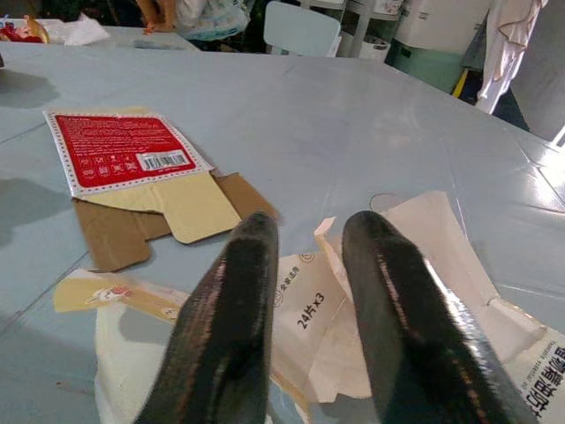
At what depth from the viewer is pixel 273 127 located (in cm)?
35.9

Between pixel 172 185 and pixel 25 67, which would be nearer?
pixel 172 185

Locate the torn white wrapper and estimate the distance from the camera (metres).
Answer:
(308, 305), 0.176 metres

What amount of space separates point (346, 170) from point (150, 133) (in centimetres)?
16.5

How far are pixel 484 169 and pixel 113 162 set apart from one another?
1.190ft

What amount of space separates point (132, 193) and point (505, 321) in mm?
225

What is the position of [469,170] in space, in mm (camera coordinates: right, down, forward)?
(196, -38, 375)

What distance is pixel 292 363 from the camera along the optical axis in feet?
0.516

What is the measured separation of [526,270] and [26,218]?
318 millimetres

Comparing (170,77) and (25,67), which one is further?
(170,77)

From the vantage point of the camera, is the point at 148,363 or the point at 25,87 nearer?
the point at 148,363

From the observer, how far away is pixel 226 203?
9.19 inches

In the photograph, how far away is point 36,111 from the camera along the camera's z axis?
29.0cm

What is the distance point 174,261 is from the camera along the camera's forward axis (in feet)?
0.616

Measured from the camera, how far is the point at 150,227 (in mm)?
203

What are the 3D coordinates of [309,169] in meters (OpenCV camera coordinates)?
(0.023, -0.032, 0.305)

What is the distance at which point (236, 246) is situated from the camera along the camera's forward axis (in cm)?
7.7

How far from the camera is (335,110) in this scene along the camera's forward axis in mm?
440
